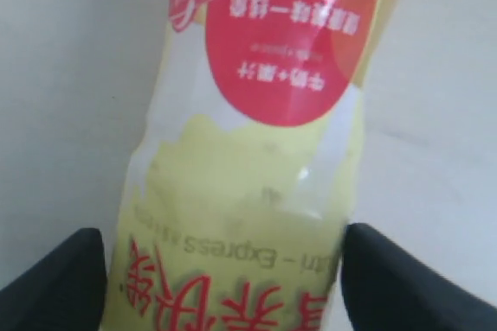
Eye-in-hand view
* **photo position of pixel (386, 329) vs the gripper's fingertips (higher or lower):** lower
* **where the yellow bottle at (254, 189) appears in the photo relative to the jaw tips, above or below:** above
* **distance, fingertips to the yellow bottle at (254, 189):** 1.6 in
